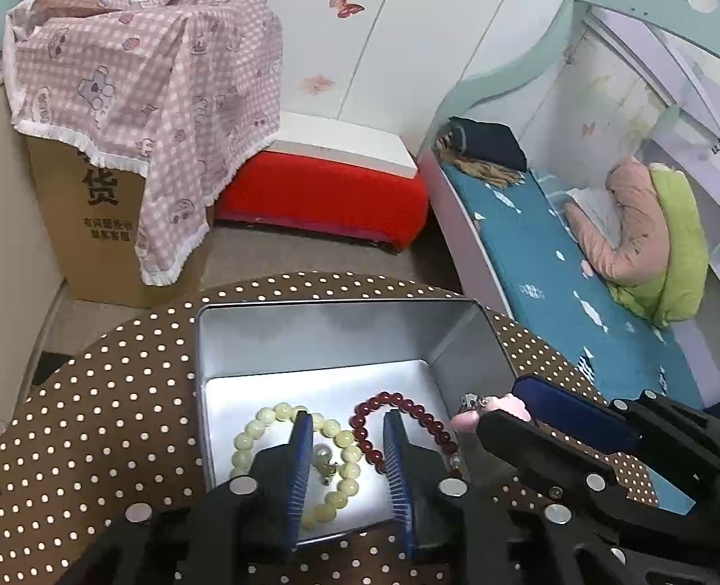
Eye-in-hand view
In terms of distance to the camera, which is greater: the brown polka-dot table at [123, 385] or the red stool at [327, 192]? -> red stool
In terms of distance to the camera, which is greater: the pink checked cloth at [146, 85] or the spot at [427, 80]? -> spot at [427, 80]
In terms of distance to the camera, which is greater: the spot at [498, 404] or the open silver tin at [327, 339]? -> open silver tin at [327, 339]
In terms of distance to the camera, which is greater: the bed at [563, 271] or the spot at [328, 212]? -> spot at [328, 212]
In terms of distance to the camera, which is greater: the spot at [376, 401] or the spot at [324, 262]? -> spot at [324, 262]
